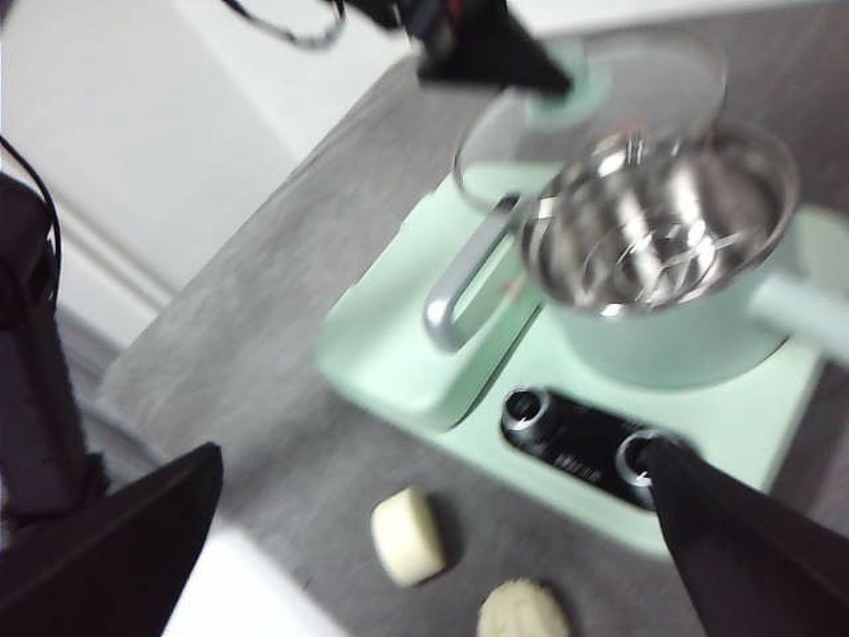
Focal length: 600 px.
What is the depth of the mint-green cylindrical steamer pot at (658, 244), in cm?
36.4
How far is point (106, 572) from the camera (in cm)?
8.7
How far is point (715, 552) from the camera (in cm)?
9.7
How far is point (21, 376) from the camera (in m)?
0.414
